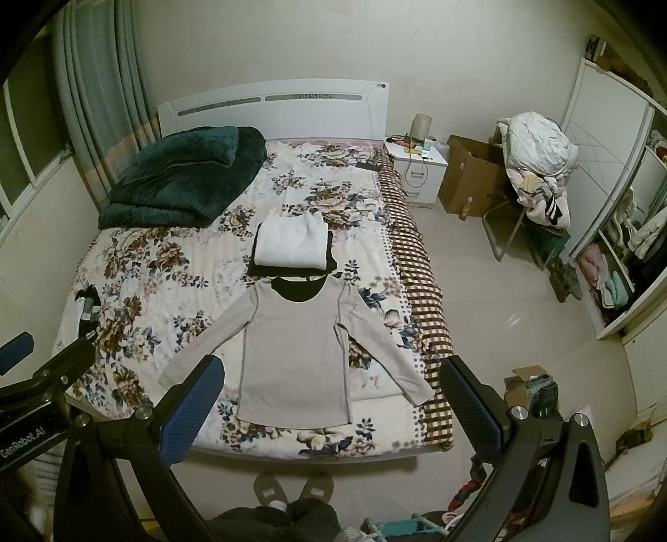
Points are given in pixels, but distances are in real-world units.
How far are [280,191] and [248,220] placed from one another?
0.26 m

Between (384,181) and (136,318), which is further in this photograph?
(384,181)

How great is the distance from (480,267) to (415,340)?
4.050 ft

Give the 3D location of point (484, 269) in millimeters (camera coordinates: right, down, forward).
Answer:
(1108, -89, 1637)

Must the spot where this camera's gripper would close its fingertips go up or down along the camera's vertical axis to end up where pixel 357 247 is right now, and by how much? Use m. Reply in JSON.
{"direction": "up", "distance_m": 0.171}

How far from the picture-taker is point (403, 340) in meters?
0.77

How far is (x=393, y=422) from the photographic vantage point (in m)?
0.64

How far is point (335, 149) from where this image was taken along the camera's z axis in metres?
1.57

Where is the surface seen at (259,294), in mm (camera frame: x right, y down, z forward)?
(-252, 43, 860)

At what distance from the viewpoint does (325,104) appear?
153.3cm

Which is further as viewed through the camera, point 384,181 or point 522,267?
point 522,267

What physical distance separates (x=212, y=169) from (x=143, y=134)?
1.09 meters

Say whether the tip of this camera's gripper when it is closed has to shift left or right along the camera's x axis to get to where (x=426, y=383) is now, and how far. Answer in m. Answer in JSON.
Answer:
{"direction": "right", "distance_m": 0.280}

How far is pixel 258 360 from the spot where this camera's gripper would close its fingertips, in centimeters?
65.6

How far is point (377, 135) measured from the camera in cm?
171.7

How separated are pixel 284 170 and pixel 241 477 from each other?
5.271 feet

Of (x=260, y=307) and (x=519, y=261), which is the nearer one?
(x=260, y=307)

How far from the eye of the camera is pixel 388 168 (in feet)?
4.70

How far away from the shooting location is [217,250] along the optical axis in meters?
0.97

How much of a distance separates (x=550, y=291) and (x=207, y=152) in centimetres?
263.5

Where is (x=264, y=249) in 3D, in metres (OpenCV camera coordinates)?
(-0.232, -0.111, 0.855)

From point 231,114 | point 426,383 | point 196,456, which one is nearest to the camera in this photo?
point 426,383

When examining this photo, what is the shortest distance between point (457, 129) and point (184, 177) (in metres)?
2.05

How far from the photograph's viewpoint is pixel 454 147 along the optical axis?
1.70 meters

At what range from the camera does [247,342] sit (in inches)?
29.39

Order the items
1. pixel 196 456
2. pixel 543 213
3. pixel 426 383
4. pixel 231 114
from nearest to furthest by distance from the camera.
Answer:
pixel 426 383
pixel 196 456
pixel 543 213
pixel 231 114

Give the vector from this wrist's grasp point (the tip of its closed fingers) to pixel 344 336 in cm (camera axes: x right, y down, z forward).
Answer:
(3.4, 12.9, 64.3)
